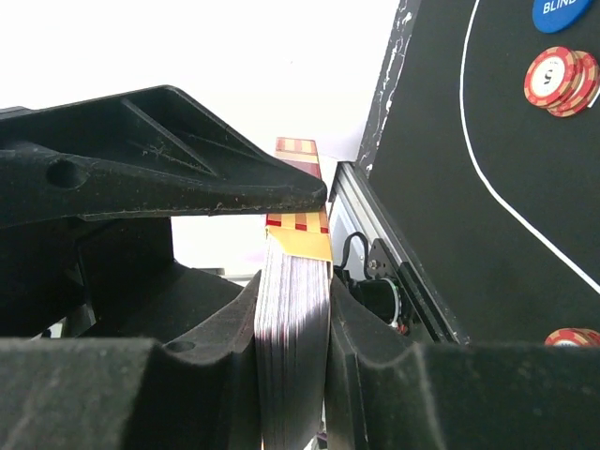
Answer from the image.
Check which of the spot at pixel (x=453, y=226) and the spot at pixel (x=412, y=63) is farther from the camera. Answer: the spot at pixel (x=412, y=63)
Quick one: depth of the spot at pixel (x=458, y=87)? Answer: 37.8 centimetres
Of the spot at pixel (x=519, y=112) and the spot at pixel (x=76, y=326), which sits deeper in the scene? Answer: the spot at pixel (x=519, y=112)
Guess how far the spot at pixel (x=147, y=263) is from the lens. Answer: 17.5 centimetres
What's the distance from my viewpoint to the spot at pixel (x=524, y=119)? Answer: 29.9 centimetres
